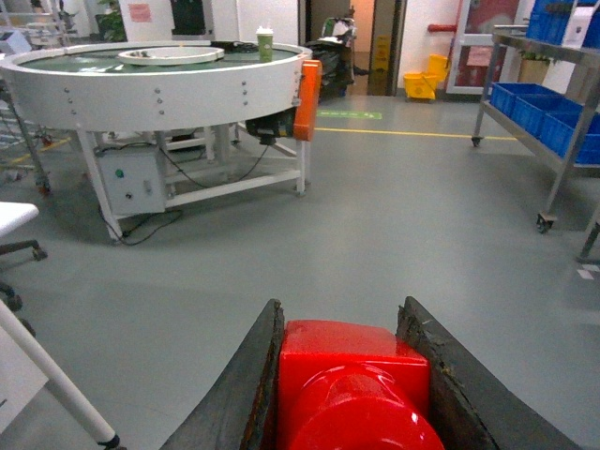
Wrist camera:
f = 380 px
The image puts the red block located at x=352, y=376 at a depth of 7.3 centimeters.
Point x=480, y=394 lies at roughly 6.6 centimeters from the camera.
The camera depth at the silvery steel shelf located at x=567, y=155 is 188.0 centimeters.
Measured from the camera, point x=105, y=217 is 189.1 centimeters away.
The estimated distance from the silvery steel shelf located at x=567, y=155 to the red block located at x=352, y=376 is 227.3 centimeters.
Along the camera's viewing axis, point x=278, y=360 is 7.7 centimeters out.
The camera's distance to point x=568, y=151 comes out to 187.3 centimeters.
